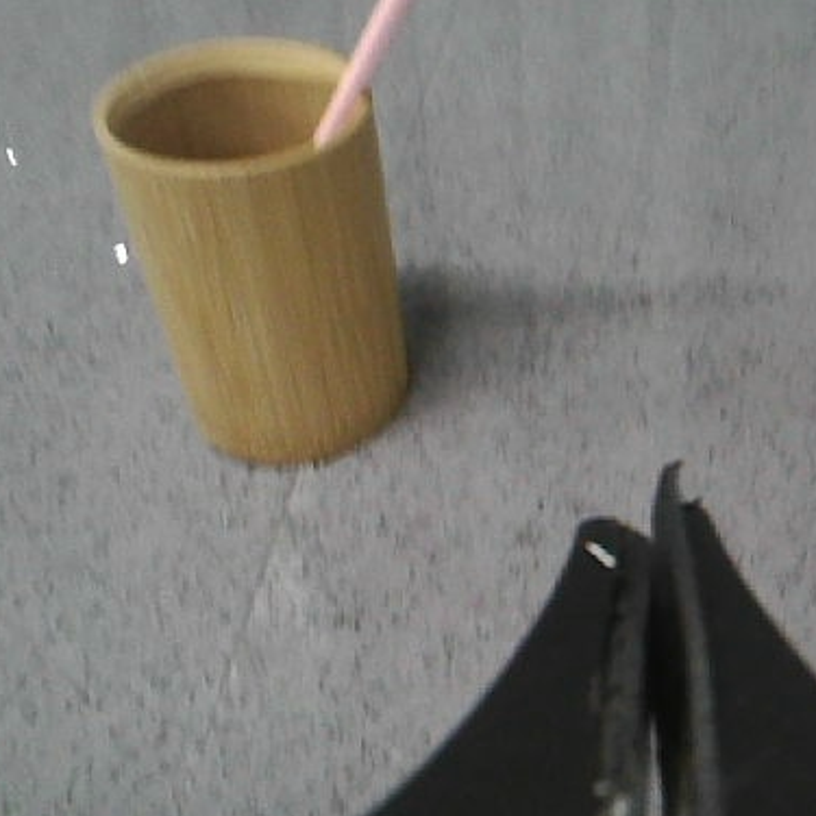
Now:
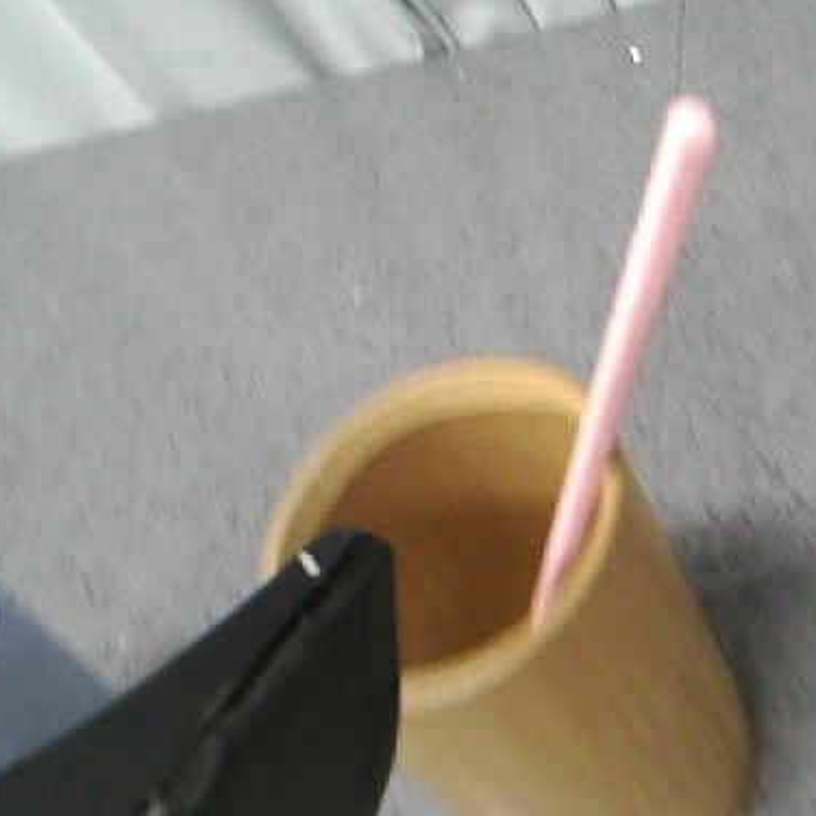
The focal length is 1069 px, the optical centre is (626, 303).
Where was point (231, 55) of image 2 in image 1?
out of view
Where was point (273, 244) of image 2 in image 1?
[59, 47]
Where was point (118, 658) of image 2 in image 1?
out of view
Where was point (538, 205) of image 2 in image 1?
hidden
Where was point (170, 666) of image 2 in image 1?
on the gripper
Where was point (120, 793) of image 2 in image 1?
on the gripper
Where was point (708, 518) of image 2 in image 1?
[408, 267]
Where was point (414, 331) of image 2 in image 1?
hidden
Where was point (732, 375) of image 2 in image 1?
[448, 192]
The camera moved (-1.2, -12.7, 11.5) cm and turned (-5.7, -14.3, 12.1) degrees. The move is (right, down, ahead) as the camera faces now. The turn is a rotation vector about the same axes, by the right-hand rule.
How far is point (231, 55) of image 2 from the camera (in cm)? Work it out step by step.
Same point in image 1: out of view, so can't triangulate
Depth ≈ 65.4 cm
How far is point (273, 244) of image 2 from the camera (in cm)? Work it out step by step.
Same point in image 1: (59, 47)
Lens distortion: small
Corrected for the turn = (59, 47) rotated by (5.7, 14.3, -12.1) degrees = (309, 53)
Disparity in y = 53 - 244 = -191 px
Pixels from centre = 53 - 303 = -250 px
Depth = (focal length × move down - pixels from centre × move ahead) / disparity = (1069 × (-12.7) - (-250) × 11.5) / (-191) = (-13576.3 - (-2875)) / (-191) = -10701.3 / (-191) = 56.0 cm
